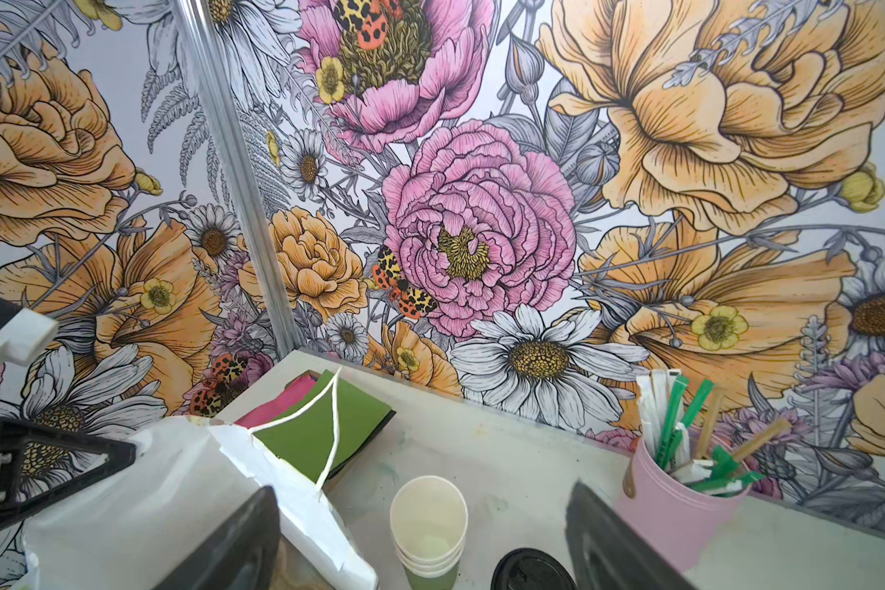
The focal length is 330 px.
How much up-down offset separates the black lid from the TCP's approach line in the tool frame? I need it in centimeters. down 28.8 cm
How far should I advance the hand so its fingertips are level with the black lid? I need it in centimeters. 13.1 cm
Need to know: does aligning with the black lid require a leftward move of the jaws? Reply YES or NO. NO
